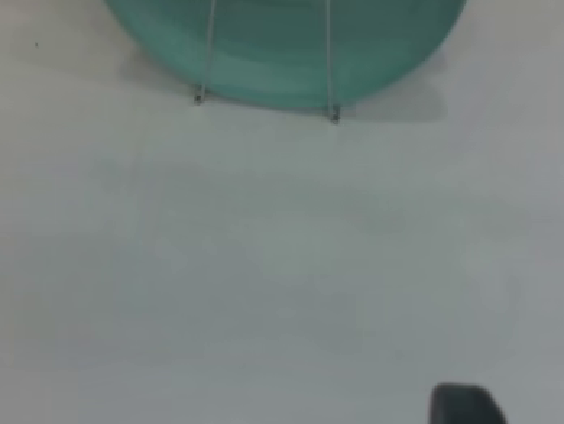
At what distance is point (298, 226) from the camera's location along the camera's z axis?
1.648 feet

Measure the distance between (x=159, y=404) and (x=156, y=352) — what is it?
0.093 ft

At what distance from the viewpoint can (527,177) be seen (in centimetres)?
52.8

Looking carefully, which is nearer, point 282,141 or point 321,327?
point 321,327

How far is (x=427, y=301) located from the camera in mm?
481

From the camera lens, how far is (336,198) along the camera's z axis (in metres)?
0.513

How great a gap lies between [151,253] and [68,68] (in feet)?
0.483

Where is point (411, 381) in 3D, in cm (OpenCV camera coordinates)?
(6.7, 8.8, 45.5)

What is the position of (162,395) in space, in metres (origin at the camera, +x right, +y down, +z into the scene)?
(-0.061, 0.094, 0.444)

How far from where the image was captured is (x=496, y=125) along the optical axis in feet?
1.800

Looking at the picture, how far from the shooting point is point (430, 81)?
0.565 metres

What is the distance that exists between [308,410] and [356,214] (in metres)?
0.122

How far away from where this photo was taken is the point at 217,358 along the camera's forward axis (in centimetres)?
45.6

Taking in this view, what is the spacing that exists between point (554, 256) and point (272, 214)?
0.160m

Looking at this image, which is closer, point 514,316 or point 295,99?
point 514,316

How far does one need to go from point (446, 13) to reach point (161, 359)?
0.250m

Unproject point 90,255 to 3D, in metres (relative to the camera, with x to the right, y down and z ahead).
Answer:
(-0.106, 0.024, 0.485)

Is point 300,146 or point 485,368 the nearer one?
point 485,368

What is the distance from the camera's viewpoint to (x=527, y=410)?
17.73 inches

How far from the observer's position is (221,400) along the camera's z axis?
44.4cm
